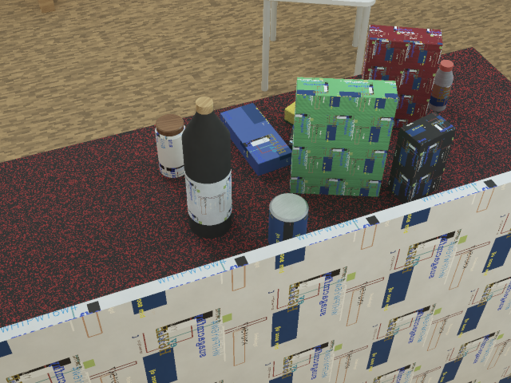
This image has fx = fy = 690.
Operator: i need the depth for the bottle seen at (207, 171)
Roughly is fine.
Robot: 1.2 m
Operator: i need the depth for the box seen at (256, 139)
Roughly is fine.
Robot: 1.5 m
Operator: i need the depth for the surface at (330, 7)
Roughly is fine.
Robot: 3.4 m
